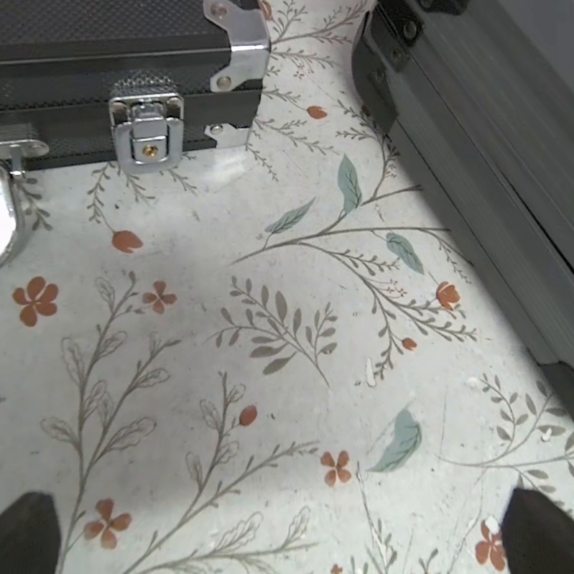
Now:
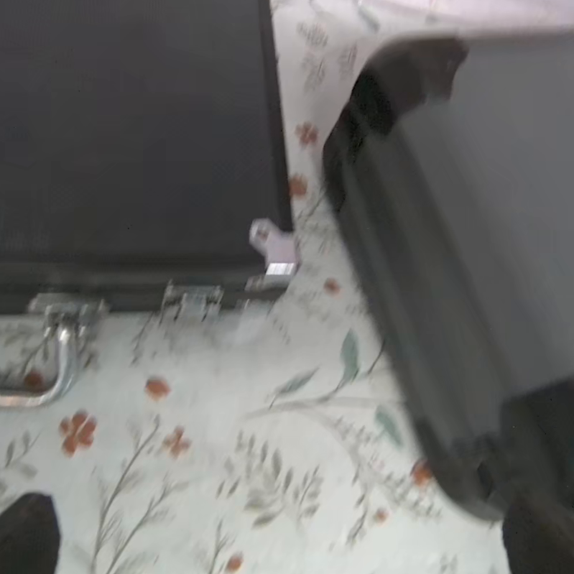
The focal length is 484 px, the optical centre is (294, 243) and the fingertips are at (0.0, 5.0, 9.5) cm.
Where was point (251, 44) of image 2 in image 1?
out of view
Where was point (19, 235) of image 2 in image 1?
out of view
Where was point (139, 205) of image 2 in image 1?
out of view
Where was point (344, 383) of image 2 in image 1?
[347, 213]
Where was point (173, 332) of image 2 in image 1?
[136, 178]
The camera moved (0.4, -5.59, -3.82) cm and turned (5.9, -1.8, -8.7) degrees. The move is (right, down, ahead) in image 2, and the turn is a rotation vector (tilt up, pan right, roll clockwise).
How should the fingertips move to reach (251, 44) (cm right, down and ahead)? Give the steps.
In image 1: out of view, so can't triangulate
Estimated depth: about 25.9 cm
Right of the camera: about -2.3 cm
Down from the camera: about -10.0 cm
Offset = (right, down, depth) - fingertips = (-2.3, -10.0, 25.9) - (0.0, 5.0, 9.5) = (-2.3, -15.0, 16.4) cm
Between the fingers? no
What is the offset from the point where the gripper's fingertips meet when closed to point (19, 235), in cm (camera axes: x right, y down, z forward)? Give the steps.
In image 1: out of view, so can't triangulate
Estimated depth: about 19.1 cm
Right of the camera = (x - centre x) * depth / focal length = (19 - 294) * 19.1 / 484 = -10.9 cm
Down from the camera = (y - centre y) * depth / focal length = (235 - 243) * 19.1 / 484 = -0.3 cm
Offset = (right, down, depth) - fingertips = (-10.9, -0.3, 19.1) - (0.0, 5.0, 9.5) = (-10.9, -5.3, 9.6) cm
Between the fingers? no
